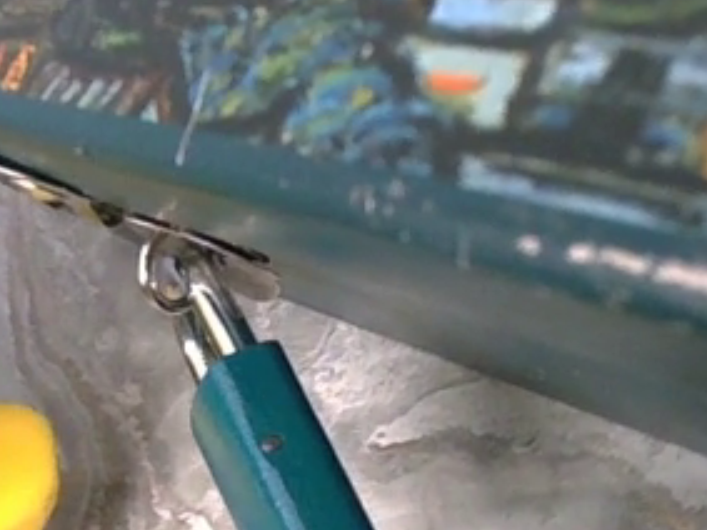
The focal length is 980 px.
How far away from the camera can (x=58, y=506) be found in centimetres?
17.1

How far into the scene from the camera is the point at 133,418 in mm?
166

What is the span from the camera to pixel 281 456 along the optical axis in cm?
9.3

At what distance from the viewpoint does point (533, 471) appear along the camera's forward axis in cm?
11.4

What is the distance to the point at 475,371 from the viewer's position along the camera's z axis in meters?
0.125

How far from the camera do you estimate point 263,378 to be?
0.319 feet

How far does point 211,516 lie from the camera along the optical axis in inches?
5.75
